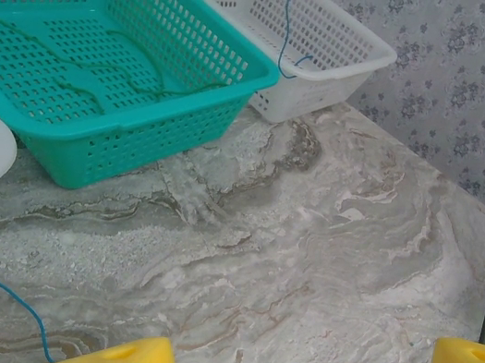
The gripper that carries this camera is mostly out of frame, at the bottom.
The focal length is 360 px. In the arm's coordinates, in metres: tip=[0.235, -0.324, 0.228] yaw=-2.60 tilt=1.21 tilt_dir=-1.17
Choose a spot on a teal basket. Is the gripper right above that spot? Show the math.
Teal basket: pixel (113, 87)
Spot straight below the gripper: below the image
Offset right in the image ≈ -0.170 m
Offset up in the image ≈ 0.369 m
Image right, in the arm's axes = (cos(yaw), sin(yaw)) = (cos(-2.60), sin(-2.60)) = (-0.857, -0.516)
Image up, in the arm's axes = (-sin(yaw), cos(yaw)) = (0.516, -0.857)
Move = offset right · image right + offset up · image up = -0.170 · (-0.857, -0.516) + 0.369 · (0.516, -0.857) = (0.336, -0.229) m
New position = tip + move = (0.235, -0.324) + (0.336, -0.229) = (0.571, -0.553) m
Distance to move = √(0.336² + (-0.229)²) = 0.407 m
Lined up (within 0.02 m)? 0.407 ≥ 0.02, so no
